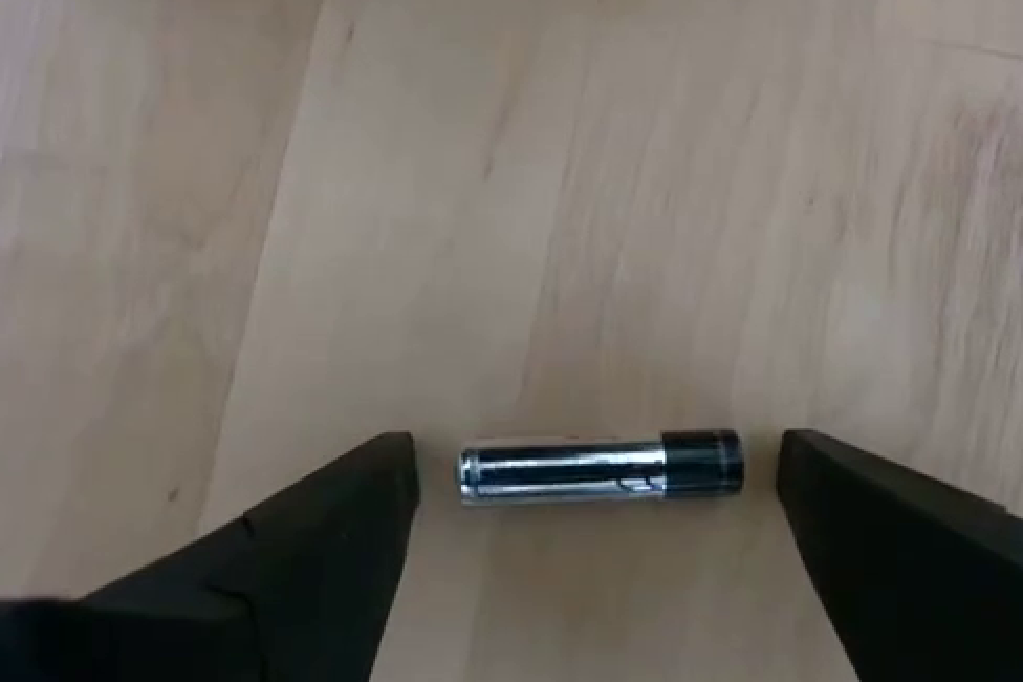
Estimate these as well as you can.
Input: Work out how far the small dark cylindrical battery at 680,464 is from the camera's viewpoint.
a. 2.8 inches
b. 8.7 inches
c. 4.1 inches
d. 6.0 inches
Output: c. 4.1 inches
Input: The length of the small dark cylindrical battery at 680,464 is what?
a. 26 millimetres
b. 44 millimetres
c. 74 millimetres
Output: b. 44 millimetres
